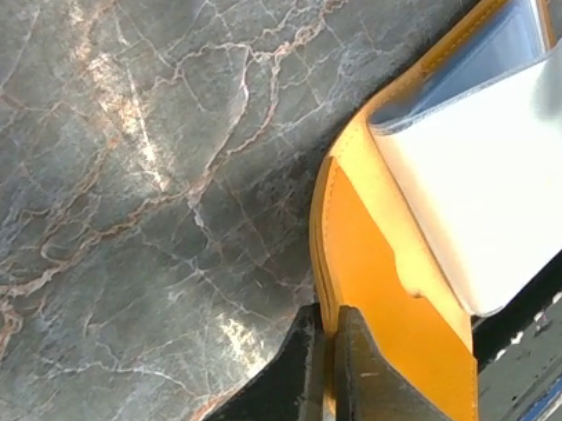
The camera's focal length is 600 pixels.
Could you tell me how far apart pixel column 439, row 94 and pixel column 535, row 118 really are? Tell me briefly.
Looks like 3.9 centimetres.
What's the depth to pixel column 211, row 127? Tell me briefly.
14.9 centimetres from the camera.
Looking at this photo, what's the depth of pixel column 535, row 118? Tell me briefly.
About 18.9 centimetres.
What is the distance between pixel column 268, row 160 and pixel column 362, row 268, measured point to point? Tell me briefly.
About 4.0 centimetres, straight-line.
